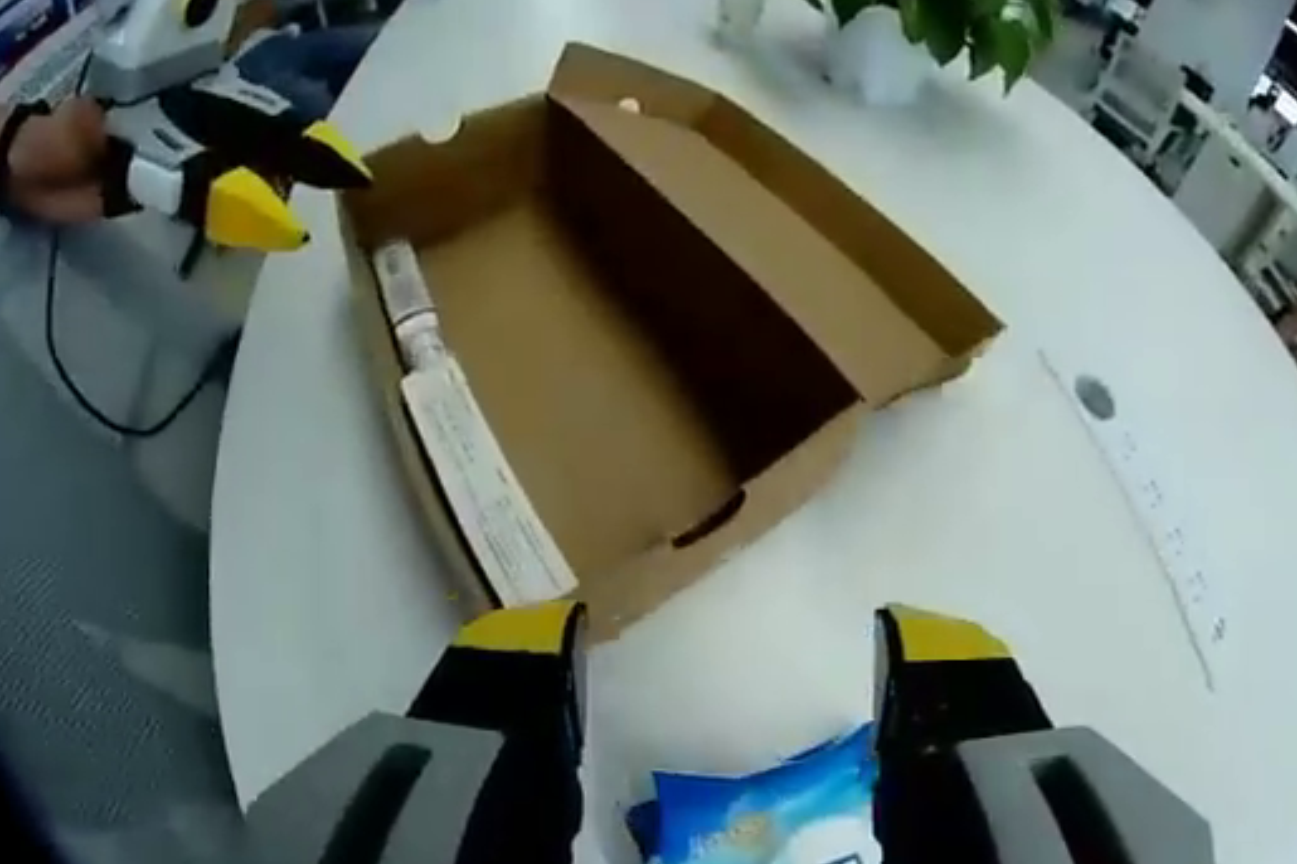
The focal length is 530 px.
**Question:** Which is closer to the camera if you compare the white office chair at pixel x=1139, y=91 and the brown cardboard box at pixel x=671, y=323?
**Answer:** It looks like the brown cardboard box is nearer.

